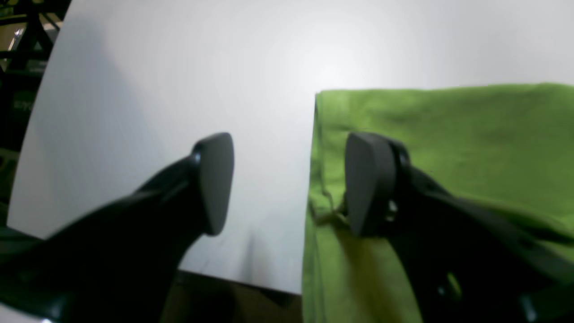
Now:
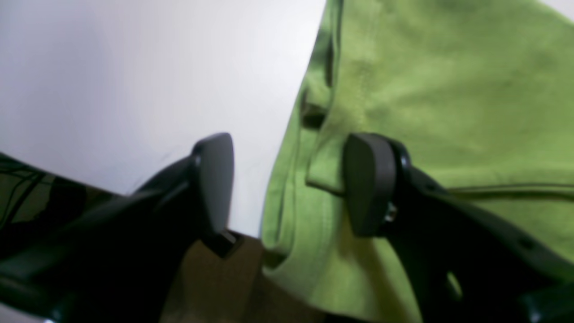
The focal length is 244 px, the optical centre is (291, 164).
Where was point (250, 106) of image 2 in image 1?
[274, 197]
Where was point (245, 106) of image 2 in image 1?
[271, 197]
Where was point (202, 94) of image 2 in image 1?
[240, 194]
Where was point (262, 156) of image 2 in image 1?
[289, 233]
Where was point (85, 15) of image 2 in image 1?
[157, 153]
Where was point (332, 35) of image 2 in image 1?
[322, 135]
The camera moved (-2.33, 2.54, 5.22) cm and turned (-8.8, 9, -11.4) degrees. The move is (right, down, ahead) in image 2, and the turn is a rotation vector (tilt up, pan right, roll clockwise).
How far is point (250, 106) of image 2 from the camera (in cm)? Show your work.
Same point in image 1: (274, 197)
Lens distortion: small
Without the rotation = (274, 197) rotated by (8.8, -9, 11.4) degrees = (233, 152)
Parallax in y = 152 - 106 = 46 px
Pixels from centre = 152 - 164 = -12 px
Depth = (focal length * move down - pixels from centre * move ahead) / parallax = (244 * 2.54 - (-12) * 5.22) / 46 = (619.76 - (-62.64)) / 46 = 682.4 / 46 = 14.8 cm
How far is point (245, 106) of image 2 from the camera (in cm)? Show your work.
Same point in image 1: (271, 197)
Lens distortion: small
Without the rotation = (271, 197) rotated by (8.8, -9, 11.4) degrees = (230, 151)
Parallax in y = 151 - 106 = 45 px
Pixels from centre = 151 - 164 = -13 px
Depth = (focal length * move down - pixels from centre * move ahead) / parallax = (244 * 2.54 - (-13) * 5.22) / 45 = (619.76 - (-67.86)) / 45 = 687.62 / 45 = 15.3 cm
